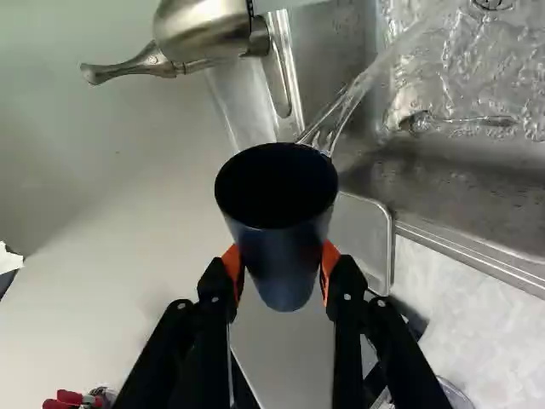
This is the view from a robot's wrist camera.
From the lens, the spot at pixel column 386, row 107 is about 0.432 m away.
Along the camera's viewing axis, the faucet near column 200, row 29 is 0.133 m out.
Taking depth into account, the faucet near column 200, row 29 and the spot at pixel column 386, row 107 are 0.422 m apart.
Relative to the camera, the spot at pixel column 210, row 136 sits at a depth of 0.450 m.
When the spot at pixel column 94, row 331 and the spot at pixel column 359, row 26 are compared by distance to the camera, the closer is the spot at pixel column 359, row 26.
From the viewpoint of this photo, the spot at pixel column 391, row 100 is 0.420 m away.
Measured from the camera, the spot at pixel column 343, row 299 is 0.123 m away.
